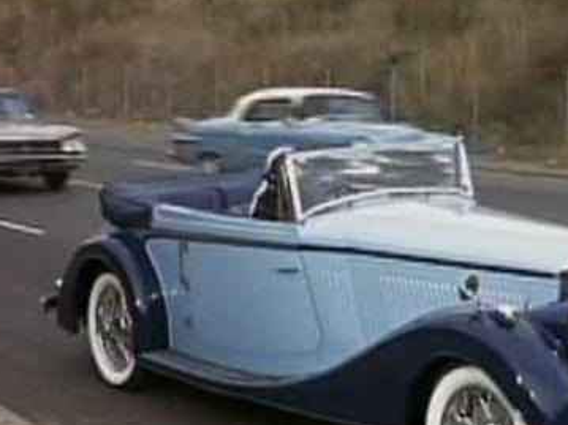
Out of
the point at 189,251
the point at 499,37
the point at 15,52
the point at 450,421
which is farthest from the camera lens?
the point at 15,52

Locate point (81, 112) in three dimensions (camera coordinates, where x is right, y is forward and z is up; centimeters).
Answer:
(-647, 4764, 319)

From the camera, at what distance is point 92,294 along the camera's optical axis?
322 inches

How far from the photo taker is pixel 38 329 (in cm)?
953

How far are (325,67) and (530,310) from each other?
35297 mm

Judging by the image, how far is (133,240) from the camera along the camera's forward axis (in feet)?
25.5

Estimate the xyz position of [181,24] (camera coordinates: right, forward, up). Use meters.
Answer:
(-3.69, 53.39, 6.77)

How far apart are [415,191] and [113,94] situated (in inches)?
1652

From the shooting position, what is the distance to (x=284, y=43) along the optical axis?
149 feet

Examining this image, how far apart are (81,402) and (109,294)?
0.73 meters

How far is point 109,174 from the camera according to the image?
74.5ft

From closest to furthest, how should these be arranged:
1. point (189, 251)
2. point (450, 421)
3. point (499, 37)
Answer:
point (450, 421) → point (189, 251) → point (499, 37)

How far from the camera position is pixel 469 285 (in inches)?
222

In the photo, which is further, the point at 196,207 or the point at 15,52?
the point at 15,52

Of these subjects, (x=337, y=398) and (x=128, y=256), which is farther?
(x=128, y=256)

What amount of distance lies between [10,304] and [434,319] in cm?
549

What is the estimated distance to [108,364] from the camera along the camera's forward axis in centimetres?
797

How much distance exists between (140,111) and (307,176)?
38934mm

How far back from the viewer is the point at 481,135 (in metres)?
31.1

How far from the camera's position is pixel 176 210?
7476 mm

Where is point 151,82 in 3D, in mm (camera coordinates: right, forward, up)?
(-4159, 46569, 4069)

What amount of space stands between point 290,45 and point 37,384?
37242 millimetres

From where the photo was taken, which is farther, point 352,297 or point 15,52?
point 15,52
